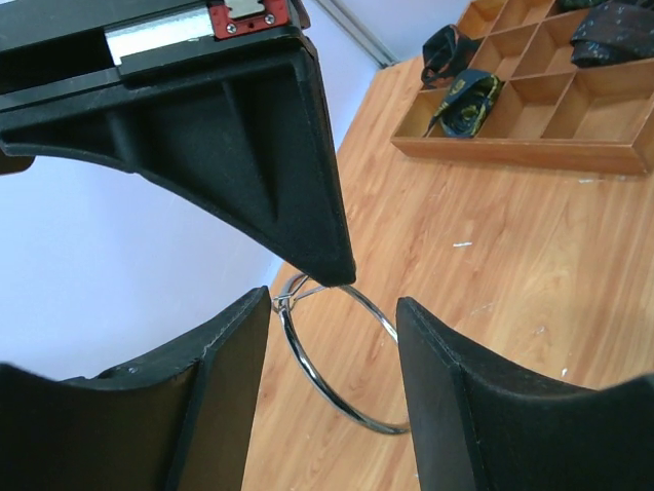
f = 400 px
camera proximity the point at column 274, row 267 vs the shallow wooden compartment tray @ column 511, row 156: shallow wooden compartment tray @ column 511, row 156
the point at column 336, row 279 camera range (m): 0.148
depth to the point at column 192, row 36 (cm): 10.3
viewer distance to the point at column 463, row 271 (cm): 46.2
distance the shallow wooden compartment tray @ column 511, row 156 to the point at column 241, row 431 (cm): 44.9
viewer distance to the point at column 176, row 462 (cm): 6.8
